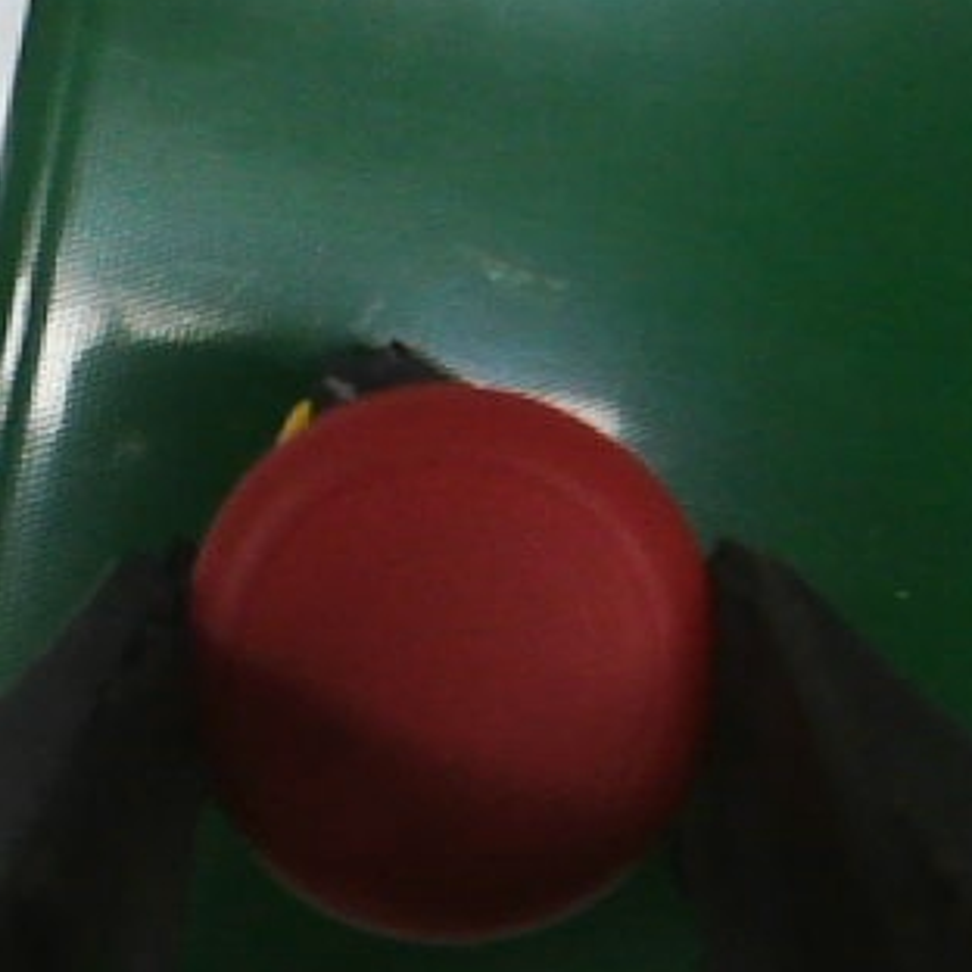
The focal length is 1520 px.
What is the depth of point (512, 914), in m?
0.112
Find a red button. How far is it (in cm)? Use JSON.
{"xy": [450, 612], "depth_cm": 11.2}
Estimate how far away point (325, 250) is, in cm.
18.8
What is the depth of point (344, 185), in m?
0.188
